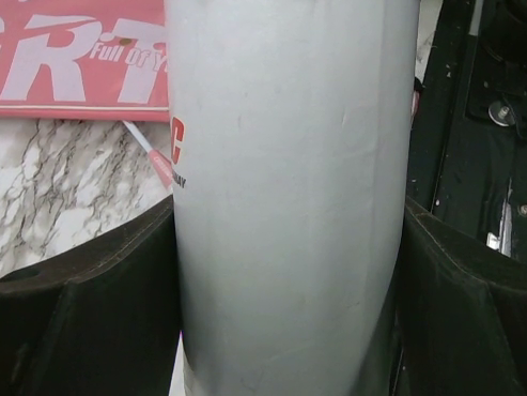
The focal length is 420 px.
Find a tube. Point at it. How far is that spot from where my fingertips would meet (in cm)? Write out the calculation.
Where the fingertips would meet: pixel (292, 199), depth ≈ 14.9 cm
Tube: pixel (287, 184), depth ≈ 8.6 cm
Forward = object depth - fingertip depth = 8.6 - 14.9 = -6.3 cm
Right of the fingertips ≈ 0.2 cm
Down from the fingertips ≈ -1.1 cm
Total distance = √(forward² + right² + down²) = √((-6.3)² + 0.2² + (-1.1)²) = 6.4 cm
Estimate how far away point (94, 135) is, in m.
0.404
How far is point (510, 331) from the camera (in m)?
0.062
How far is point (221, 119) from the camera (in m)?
0.086
